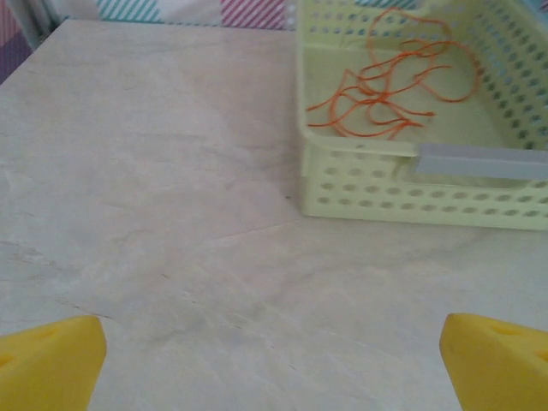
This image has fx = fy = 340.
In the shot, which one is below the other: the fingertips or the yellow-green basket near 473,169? The fingertips appear below the yellow-green basket near 473,169 in the shot.
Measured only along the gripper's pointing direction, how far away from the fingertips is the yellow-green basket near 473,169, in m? Still 0.106 m.
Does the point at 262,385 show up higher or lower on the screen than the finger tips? In the 2D image, the point at 262,385 appears lower than the finger tips.
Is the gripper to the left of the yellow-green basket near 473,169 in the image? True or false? true
